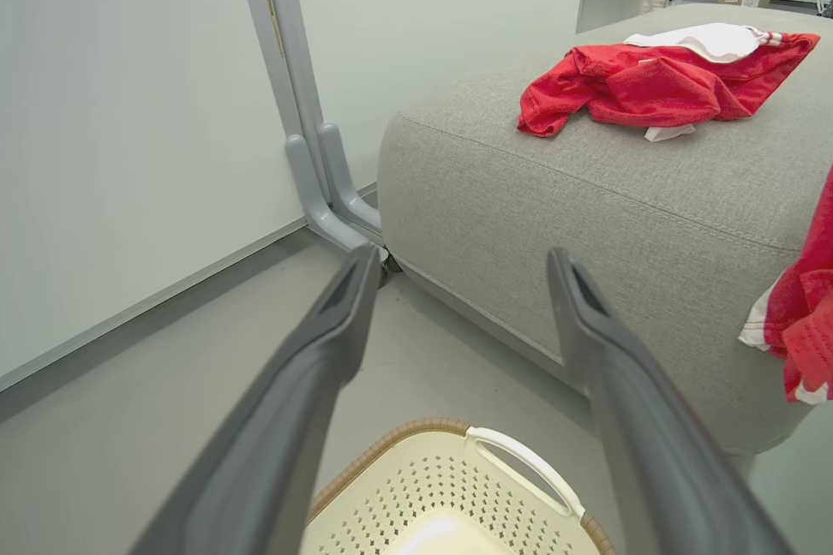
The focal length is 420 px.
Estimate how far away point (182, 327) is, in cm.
71.6
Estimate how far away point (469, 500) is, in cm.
45.6
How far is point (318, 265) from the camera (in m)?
0.841
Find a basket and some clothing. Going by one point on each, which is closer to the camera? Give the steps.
Basket: pixel (429, 499), depth ≈ 46.9 cm
Clothing: pixel (646, 86), depth ≈ 39.7 cm
Comparison: 39.7 < 46.9
Closer: clothing
